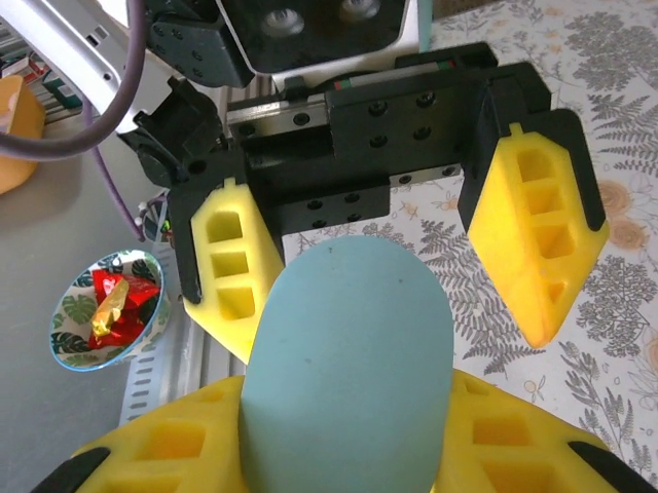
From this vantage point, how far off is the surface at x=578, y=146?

roughly 12.1 centimetres

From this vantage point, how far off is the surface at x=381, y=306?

roughly 8.0 centimetres

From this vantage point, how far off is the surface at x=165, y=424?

roughly 6.9 centimetres

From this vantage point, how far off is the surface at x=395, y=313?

roughly 8.0 centimetres

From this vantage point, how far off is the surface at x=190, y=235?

roughly 12.3 centimetres

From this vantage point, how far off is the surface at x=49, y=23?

roughly 28.2 centimetres

